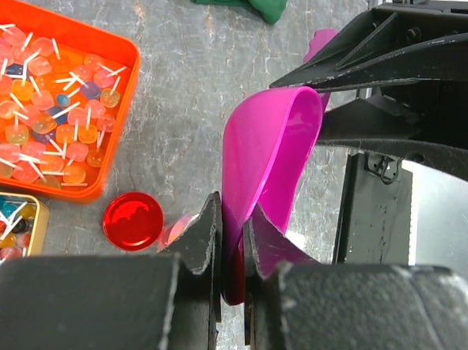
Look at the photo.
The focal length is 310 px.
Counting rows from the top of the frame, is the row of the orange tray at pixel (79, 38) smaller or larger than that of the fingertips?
The row number is smaller for the orange tray at pixel (79, 38).
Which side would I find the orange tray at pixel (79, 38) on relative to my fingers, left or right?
My answer: left.
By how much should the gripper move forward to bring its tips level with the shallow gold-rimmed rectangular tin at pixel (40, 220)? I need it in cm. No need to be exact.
Close to 6 centimetres.
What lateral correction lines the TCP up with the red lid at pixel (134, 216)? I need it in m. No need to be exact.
I'd say 0.12 metres to the left.
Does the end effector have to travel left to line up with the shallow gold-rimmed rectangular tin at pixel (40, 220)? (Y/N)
Y.
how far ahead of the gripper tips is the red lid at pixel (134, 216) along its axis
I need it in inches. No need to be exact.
4 inches or so.
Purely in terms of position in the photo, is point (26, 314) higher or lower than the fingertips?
In the photo, point (26, 314) appears lower than the fingertips.
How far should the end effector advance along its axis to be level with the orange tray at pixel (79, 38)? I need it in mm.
Something like 257 millimetres.
